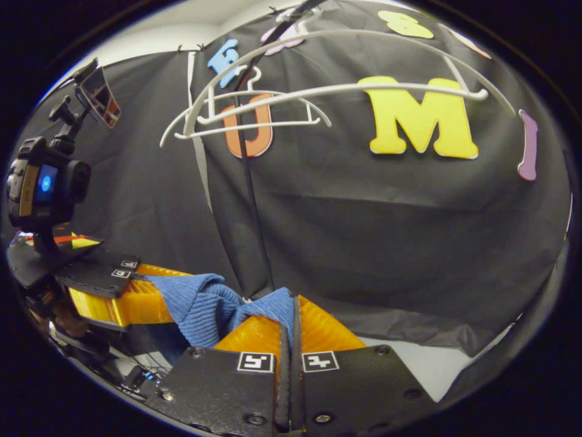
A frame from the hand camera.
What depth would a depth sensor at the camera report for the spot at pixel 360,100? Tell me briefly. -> Approximately 45.8 centimeters.
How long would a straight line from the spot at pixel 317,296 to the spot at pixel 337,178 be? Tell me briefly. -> Around 65.6 centimeters.
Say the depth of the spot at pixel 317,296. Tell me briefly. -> It's roughly 89.5 centimeters from the lens.
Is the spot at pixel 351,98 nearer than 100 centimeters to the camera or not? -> yes
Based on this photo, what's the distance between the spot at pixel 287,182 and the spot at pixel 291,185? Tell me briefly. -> Looks like 2.2 centimeters.
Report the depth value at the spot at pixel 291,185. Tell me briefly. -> Somewhere near 69.2 centimeters.
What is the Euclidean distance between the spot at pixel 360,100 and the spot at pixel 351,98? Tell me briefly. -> About 3.0 centimeters apart.
